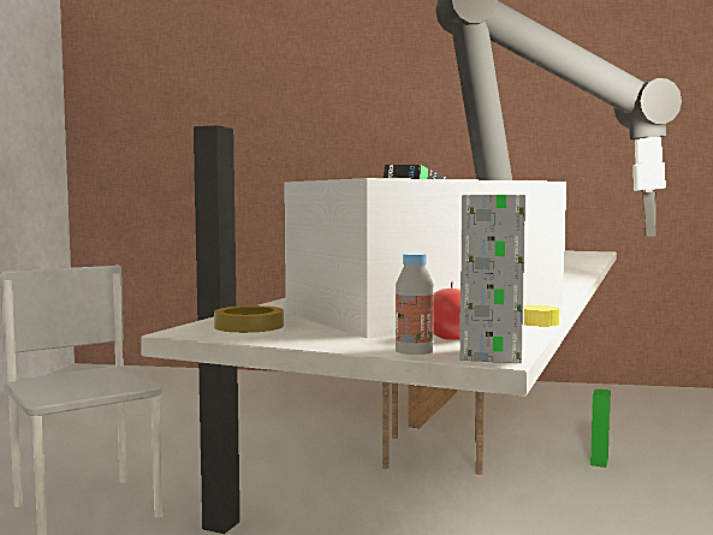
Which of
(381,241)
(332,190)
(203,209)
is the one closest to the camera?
(381,241)

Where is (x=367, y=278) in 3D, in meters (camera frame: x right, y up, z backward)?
(0.015, -0.015, -0.974)

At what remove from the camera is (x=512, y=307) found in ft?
2.717

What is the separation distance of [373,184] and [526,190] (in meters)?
0.282

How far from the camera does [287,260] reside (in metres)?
1.186

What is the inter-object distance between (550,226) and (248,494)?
191.1cm

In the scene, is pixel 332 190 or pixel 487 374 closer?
pixel 487 374

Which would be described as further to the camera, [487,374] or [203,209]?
[203,209]

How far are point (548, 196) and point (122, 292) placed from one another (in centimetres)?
200.6

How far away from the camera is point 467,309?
2.762 ft

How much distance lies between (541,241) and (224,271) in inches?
53.24

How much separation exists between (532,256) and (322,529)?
1.587m

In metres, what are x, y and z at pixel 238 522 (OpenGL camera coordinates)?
(-0.401, -0.868, -2.420)

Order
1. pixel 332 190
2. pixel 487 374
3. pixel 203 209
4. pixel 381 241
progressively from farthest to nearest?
pixel 203 209 → pixel 332 190 → pixel 381 241 → pixel 487 374

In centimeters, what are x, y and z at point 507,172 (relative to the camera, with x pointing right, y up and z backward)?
(30.2, 18.9, -142.1)

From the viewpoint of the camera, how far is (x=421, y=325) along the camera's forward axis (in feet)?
2.878

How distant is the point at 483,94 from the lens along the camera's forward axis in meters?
1.393

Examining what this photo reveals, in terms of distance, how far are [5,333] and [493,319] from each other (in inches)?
85.65

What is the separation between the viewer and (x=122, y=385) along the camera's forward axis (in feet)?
8.077

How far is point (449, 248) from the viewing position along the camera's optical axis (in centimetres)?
104.4

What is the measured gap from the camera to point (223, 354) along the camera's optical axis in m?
0.953

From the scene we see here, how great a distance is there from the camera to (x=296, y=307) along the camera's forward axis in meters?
1.168
